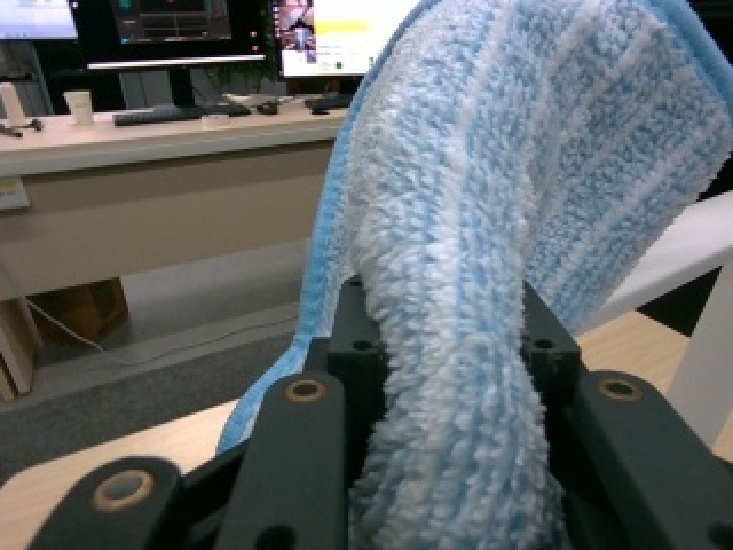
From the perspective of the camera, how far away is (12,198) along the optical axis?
53.08 inches

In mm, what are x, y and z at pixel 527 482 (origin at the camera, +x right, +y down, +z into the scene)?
(23, 30, 70)

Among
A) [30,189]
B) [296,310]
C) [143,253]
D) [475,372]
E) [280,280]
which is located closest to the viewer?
[475,372]

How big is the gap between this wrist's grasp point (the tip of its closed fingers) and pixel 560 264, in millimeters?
54

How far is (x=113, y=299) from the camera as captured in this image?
1.89 meters

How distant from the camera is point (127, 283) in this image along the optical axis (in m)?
2.25

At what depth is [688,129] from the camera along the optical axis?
0.461 ft

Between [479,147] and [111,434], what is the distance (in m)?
1.60

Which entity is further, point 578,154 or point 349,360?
point 578,154

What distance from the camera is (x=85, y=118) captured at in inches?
64.93

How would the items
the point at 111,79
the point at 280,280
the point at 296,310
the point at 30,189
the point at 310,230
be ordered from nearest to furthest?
the point at 30,189 → the point at 310,230 → the point at 296,310 → the point at 280,280 → the point at 111,79

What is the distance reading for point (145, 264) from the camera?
1599mm

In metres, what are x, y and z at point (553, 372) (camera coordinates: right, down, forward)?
(0.030, 0.016, 0.078)

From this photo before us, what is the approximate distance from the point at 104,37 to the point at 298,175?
2.493 ft

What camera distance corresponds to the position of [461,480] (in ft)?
0.23

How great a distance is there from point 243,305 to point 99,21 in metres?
1.10

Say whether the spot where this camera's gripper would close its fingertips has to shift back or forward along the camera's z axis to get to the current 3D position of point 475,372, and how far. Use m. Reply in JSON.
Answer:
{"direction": "back", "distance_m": 0.040}

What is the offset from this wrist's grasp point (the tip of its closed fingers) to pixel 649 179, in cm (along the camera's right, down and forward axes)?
(6.9, -3.6, 3.0)

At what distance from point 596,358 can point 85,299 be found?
66.71 inches

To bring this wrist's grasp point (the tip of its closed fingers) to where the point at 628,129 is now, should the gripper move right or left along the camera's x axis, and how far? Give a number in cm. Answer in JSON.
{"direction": "right", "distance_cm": 6.0}

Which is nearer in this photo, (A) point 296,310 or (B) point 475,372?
(B) point 475,372

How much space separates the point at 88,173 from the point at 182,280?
3.033 feet

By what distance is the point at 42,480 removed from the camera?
1.603 feet

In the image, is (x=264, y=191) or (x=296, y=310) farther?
(x=296, y=310)

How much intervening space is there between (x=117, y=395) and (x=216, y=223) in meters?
0.62

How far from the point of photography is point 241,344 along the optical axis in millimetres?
1823

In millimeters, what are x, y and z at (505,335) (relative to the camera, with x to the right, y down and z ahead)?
(22, 10, 78)
